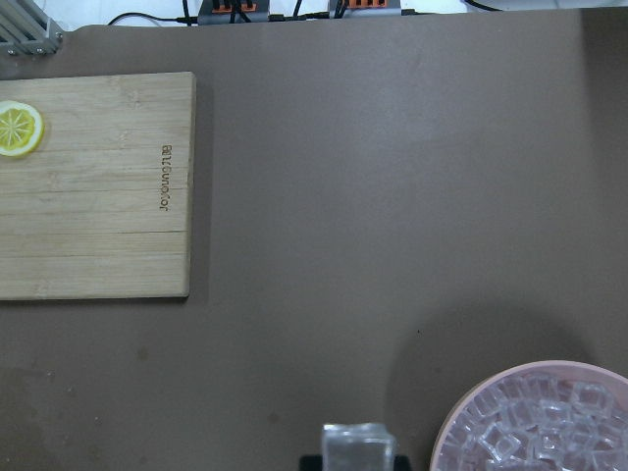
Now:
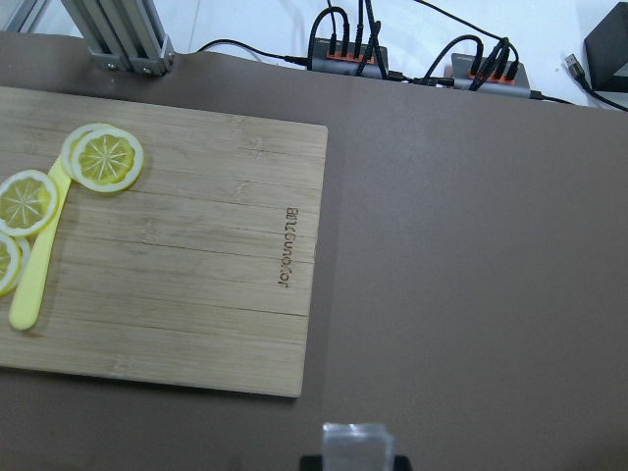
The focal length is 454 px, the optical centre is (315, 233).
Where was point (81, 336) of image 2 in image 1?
[11, 269]
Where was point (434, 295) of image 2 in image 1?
[296, 202]
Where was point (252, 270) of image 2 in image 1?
[138, 200]
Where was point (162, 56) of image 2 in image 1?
[47, 36]
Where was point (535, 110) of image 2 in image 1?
[382, 26]
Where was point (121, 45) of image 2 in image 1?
[10, 33]
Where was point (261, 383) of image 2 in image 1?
[152, 288]
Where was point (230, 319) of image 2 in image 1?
[123, 242]
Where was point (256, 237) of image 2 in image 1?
[139, 174]
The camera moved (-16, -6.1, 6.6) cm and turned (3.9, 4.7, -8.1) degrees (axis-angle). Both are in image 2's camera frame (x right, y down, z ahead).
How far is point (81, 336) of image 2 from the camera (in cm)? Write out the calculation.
Same point in image 1: (11, 269)
Lens distortion: small
With the camera's turn undone = (11, 269) rotated by (-3.9, -4.7, 8.1) degrees = (-52, 254)
Parallax in x = -52 - 81 = -133 px
Pixels from centre = -52 - 315 = -367 px
Depth = (focal length * move right - pixels from centre * move ahead) / parallax = (454 * (-16) - (-367) * 6.6) / (-133) = (-7264 - (-2422.2)) / (-133) = -4841.8 / (-133) = 36.4 cm
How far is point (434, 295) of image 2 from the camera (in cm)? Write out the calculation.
Same point in image 1: (296, 202)
Lens distortion: small
With the camera's turn undone = (296, 202) rotated by (-3.9, -4.7, 8.1) degrees = (261, 228)
Parallax in x = 261 - 434 = -173 px
Pixels from centre = 261 - 315 = -54 px
Depth = (focal length * move right - pixels from centre * move ahead) / parallax = (454 * (-16) - (-54) * 6.6) / (-173) = (-7264 - (-356.4)) / (-173) = -6907.6 / (-173) = 39.9 cm
